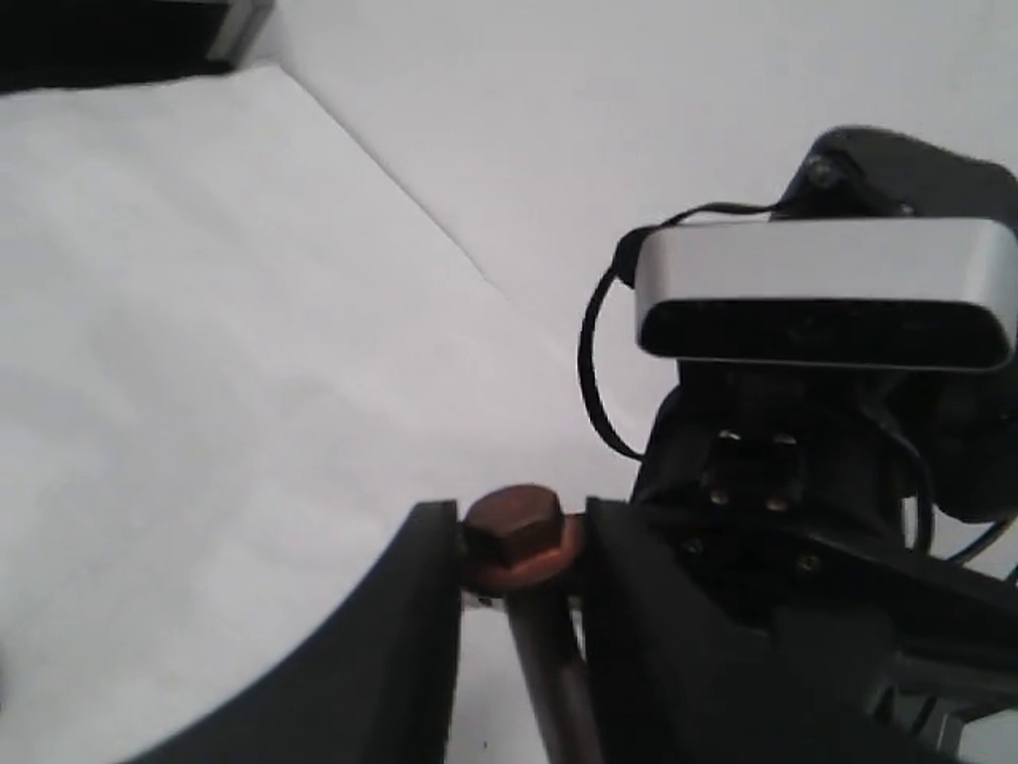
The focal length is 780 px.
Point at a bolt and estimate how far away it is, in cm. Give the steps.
Position in the image: (514, 524)
Edges: (467, 543), (560, 506)
Apparent size = sqrt((560 - 467)^2 + (543 - 506)^2) = 100 px
True size: about 1.4 cm
Distance from the camera = focal length * true size / apparent size = 780 * 1.4 / 100 = 10.9 cm
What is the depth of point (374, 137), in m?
0.809
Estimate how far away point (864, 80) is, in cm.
62.5
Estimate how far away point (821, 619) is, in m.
0.185
